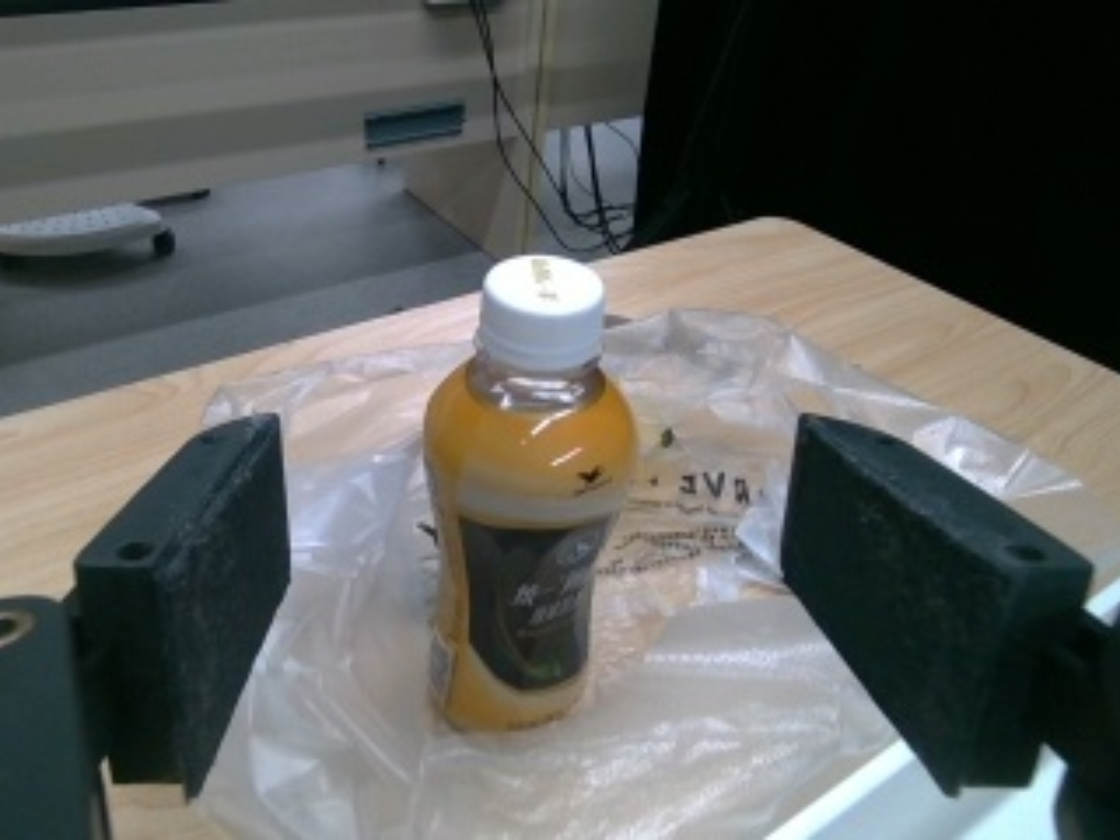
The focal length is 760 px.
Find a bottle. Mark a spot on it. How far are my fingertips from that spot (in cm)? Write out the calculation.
Where the fingertips would meet: pixel (520, 470), depth ≈ 11.4 cm
Bottle: pixel (530, 425), depth ≈ 18.7 cm
Ahead = object depth − fingertip depth = 18.7 − 11.4 = 7.3 cm
Right of the fingertips ≈ 0.9 cm
Down from the fingertips ≈ -0.6 cm
Distance = √(ahead² + right² + down²) = √(7.3² + 0.9² + (-0.6)²) = 7.4 cm
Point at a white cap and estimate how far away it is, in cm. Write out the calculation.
Pixel: (540, 334)
Opposite edges: (481, 313), (603, 313)
Apparent size = 603 − 481 = 122 px
Actual size ≈ 2.9 cm
Depth = focal length × actual size ÷ apparent size = 760 × 2.9 ÷ 122 = 18.1 cm
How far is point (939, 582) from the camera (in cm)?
7.3
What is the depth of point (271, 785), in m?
0.168
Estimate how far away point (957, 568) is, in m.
0.071
